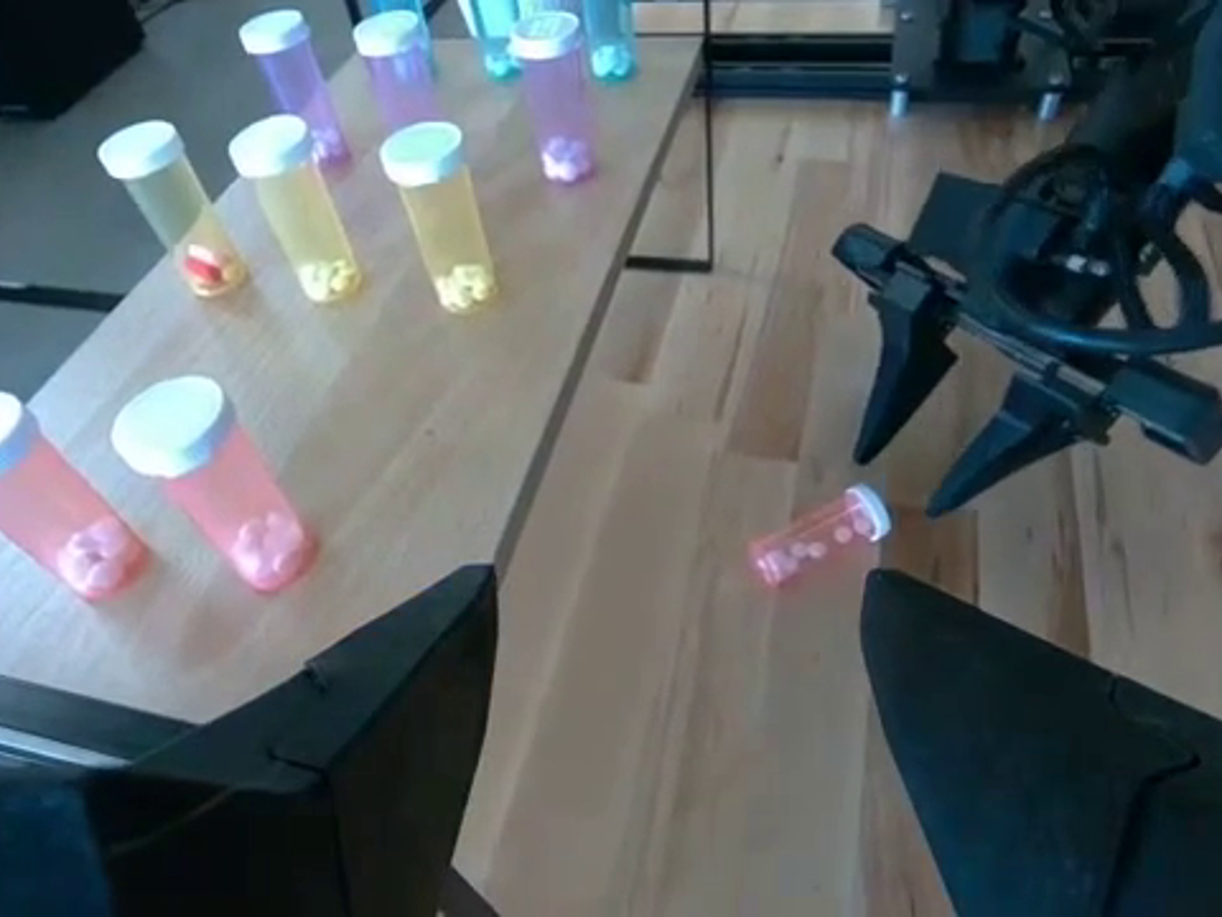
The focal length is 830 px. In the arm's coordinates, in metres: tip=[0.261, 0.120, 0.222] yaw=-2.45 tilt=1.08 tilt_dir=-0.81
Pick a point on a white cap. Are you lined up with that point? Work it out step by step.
White cap: pixel (176, 419)
Going straight down, the gripper lands: below the image
Offset right in the image ≈ -0.118 m
Offset up in the image ≈ 0.077 m
Image right, in the arm's axes = (cos(yaw), sin(yaw)) = (cos(-2.45), sin(-2.45)) = (-0.770, -0.638)
Image up, in the arm's axes = (-sin(yaw), cos(yaw)) = (0.638, -0.770)
Move = offset right × image right + offset up × image up = -0.118 × (-0.770, -0.638) + 0.077 × (0.638, -0.770) = (0.140, 0.016) m
New position = tip + move = (0.261, 0.120) + (0.140, 0.016) = (0.401, 0.136) m
Length of the move = √(0.140² + 0.016²) = 0.141 m
Lined up (within 0.02 m)? 0.141 ≥ 0.02, so no
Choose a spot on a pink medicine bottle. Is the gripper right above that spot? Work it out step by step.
Pink medicine bottle: pixel (851, 523)
Going straight down, the gripper lands: below the image
Offset right in the image ≈ 0.071 m
Offset up in the image ≈ 0.186 m
Image right, in the arm's axes = (cos(yaw), sin(yaw)) = (cos(-2.45), sin(-2.45)) = (-0.770, -0.638)
Image up, in the arm's axes = (-sin(yaw), cos(yaw)) = (0.638, -0.770)
Move = offset right × image right + offset up × image up = 0.071 × (-0.770, -0.638) + 0.186 × (0.638, -0.770) = (0.064, -0.189) m
New position = tip + move = (0.261, 0.120) + (0.064, -0.189) = (0.325, -0.069) m
Length of the move = √(0.064² + (-0.189)²) = 0.200 m
Lined up (within 0.02 m)? 0.200 ≥ 0.02, so no
